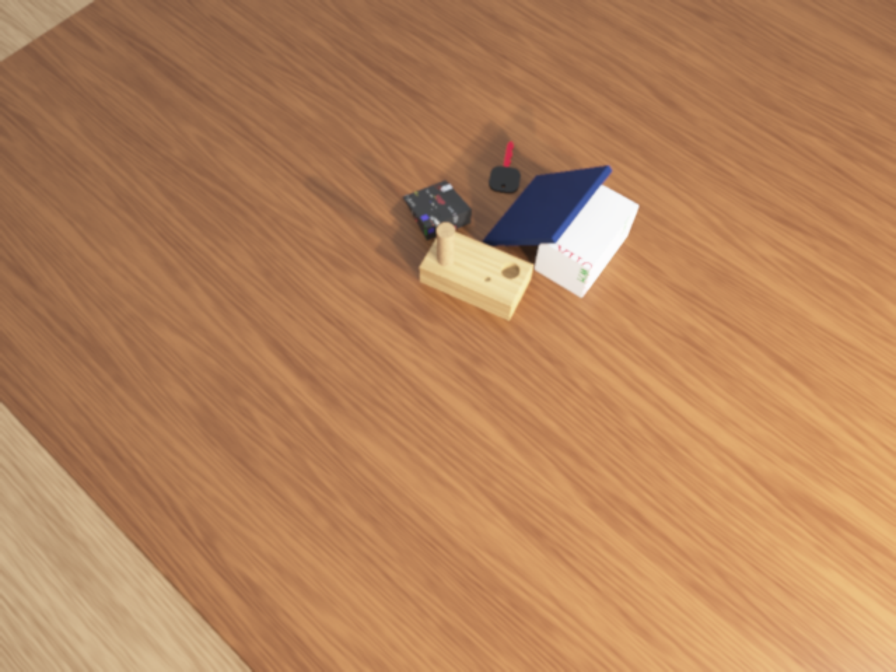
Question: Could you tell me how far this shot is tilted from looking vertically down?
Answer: 26 degrees

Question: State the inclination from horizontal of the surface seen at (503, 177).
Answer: 0 degrees

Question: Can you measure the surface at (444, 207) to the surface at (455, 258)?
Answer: 6 centimetres

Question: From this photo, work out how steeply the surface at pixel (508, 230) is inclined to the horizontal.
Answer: 44 degrees

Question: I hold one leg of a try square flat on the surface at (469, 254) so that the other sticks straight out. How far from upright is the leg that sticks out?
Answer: 0 degrees

